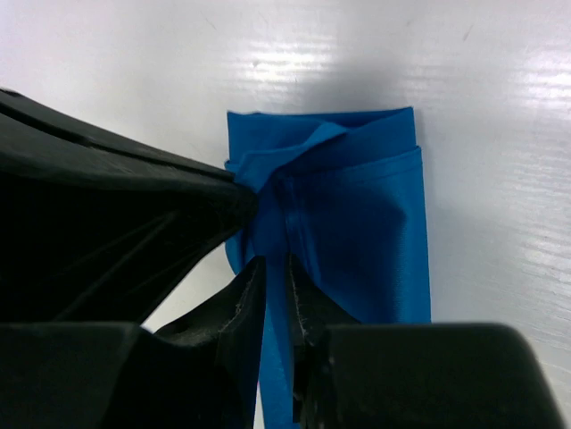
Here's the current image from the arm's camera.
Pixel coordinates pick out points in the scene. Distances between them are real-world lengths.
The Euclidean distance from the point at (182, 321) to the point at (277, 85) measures 116 mm.
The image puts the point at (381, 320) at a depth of 146 mm.
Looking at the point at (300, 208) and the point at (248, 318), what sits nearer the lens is the point at (248, 318).
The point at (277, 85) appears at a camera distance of 159 mm.
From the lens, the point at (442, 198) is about 139 mm away.
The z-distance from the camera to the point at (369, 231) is 142 mm.
